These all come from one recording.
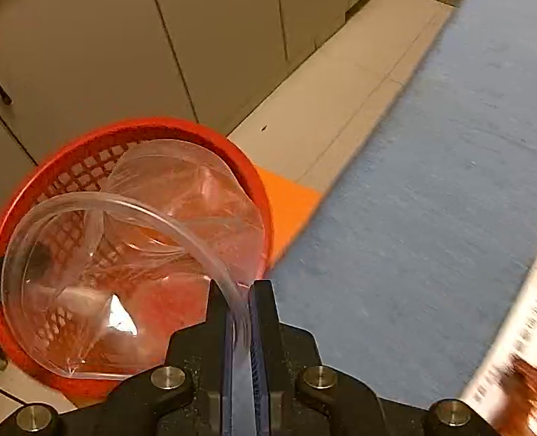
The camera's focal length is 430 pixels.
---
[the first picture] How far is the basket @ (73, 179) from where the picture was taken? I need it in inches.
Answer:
~12.9 inches
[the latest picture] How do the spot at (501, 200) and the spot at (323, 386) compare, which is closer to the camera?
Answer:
the spot at (323, 386)
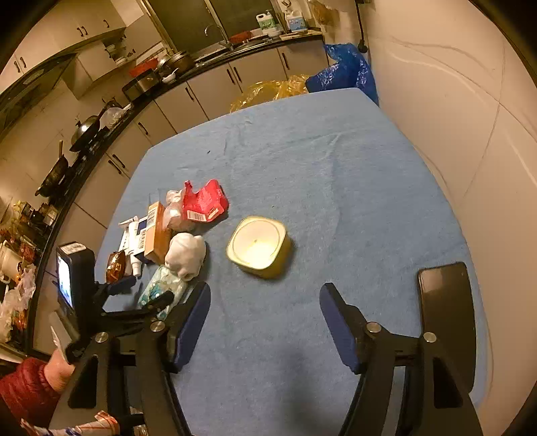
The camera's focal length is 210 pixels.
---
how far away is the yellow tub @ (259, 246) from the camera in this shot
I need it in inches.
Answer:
~9.2 inches
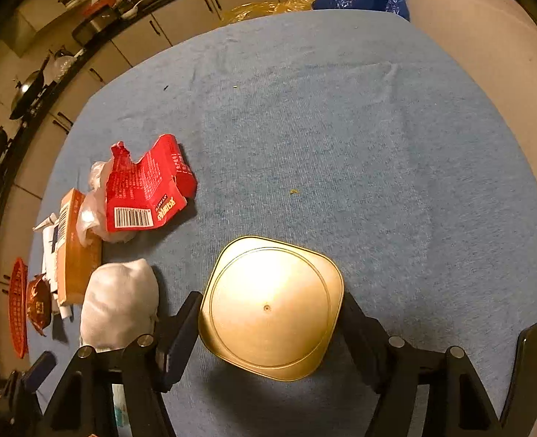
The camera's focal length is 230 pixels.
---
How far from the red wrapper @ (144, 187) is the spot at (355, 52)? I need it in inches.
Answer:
~11.0 inches
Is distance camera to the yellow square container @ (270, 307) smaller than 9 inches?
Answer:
yes
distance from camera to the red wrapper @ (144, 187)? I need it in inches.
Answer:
~6.9 inches
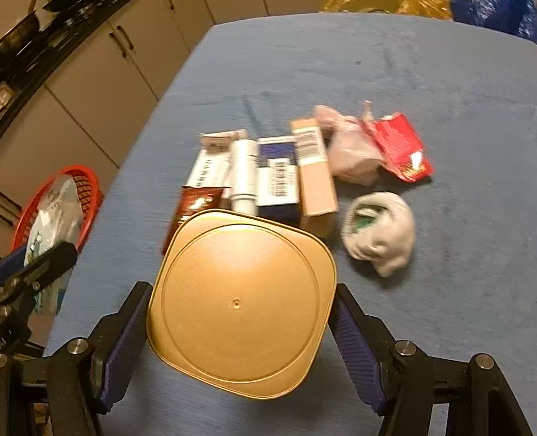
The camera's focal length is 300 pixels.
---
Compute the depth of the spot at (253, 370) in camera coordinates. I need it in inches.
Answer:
~3.8 inches
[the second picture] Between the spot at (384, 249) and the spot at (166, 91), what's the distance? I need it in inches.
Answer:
~73.0 inches
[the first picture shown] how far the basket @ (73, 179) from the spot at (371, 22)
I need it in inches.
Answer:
~57.8 inches
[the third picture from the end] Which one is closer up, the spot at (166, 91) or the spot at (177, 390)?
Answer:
the spot at (177, 390)
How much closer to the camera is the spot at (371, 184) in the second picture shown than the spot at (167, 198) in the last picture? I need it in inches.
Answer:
2.2 inches
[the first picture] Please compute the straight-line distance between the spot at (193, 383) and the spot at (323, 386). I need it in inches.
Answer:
~1.0 inches
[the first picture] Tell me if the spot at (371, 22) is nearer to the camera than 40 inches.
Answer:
no
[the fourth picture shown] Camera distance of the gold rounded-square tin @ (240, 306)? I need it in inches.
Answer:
~4.0 inches
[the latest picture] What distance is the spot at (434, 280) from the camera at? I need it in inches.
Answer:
~8.6 inches
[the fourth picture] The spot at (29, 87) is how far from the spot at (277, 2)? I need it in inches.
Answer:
~53.0 inches
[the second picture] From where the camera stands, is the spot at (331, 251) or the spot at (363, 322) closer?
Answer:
the spot at (363, 322)
